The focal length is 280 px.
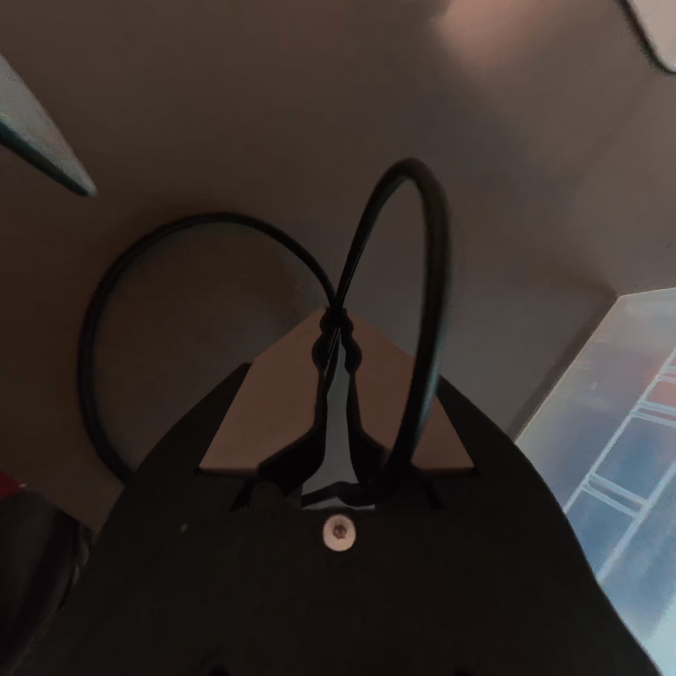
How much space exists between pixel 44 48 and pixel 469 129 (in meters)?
0.22

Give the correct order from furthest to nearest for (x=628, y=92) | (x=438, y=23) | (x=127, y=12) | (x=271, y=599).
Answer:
1. (x=628, y=92)
2. (x=438, y=23)
3. (x=127, y=12)
4. (x=271, y=599)

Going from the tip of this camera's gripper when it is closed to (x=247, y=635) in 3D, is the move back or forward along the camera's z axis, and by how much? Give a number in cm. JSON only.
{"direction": "back", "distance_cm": 11.4}

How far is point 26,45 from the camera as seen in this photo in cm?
13.0

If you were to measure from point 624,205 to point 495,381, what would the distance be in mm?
156

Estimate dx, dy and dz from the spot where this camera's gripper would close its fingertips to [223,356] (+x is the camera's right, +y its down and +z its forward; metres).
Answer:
(-0.063, 0.025, 0.005)

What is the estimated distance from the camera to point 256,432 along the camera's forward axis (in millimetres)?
72

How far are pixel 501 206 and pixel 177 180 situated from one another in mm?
192

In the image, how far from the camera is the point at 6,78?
6.2cm

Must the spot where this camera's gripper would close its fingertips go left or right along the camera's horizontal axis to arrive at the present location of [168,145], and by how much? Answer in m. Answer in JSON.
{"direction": "left", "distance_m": 0.086}

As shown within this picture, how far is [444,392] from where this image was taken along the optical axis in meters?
0.09

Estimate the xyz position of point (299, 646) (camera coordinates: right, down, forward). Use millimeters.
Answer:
(-5, 42, 38)

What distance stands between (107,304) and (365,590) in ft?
0.55

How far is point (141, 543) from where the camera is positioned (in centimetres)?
5.2

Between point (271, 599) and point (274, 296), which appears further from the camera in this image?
point (274, 296)

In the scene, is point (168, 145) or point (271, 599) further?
point (168, 145)

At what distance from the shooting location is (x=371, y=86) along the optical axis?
161mm

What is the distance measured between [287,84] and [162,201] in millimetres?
92

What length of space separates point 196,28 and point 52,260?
13.6cm

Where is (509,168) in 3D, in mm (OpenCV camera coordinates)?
(109, -108, 181)

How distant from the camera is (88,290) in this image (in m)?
0.14

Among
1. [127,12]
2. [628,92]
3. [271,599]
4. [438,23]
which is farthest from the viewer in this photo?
[628,92]

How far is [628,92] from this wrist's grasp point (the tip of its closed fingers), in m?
0.25

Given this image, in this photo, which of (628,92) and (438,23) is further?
(628,92)

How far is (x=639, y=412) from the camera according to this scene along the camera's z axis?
0.476 ft

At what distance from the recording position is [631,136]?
0.645 feet

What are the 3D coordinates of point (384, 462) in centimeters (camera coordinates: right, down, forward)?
(1.1, 3.0, 6.7)
